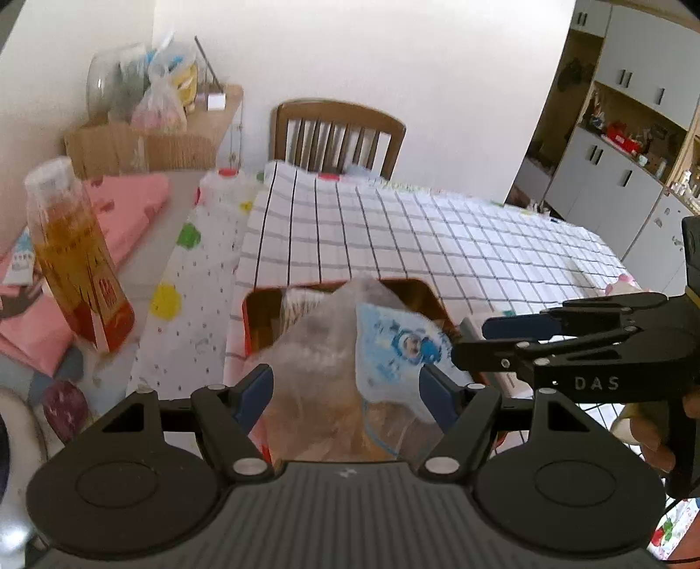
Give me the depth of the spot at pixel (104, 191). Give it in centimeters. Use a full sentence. The z-distance from the camera to the spot at pixel (104, 191) is 41 centimetres.
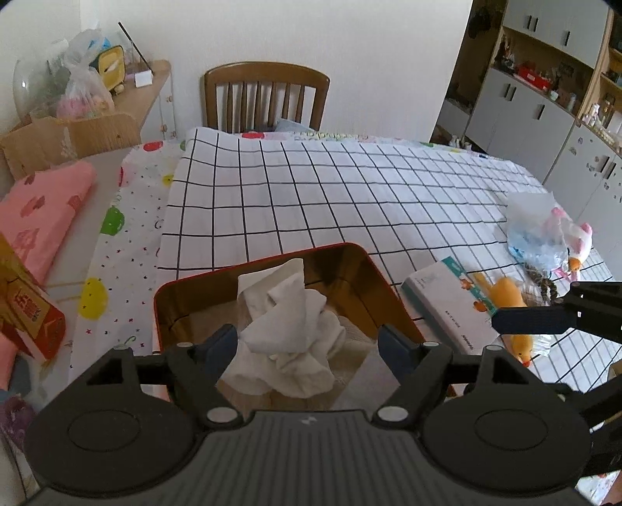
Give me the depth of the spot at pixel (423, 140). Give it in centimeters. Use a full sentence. The z-distance from the camera to the spot at pixel (423, 140) is 143 centimetres.
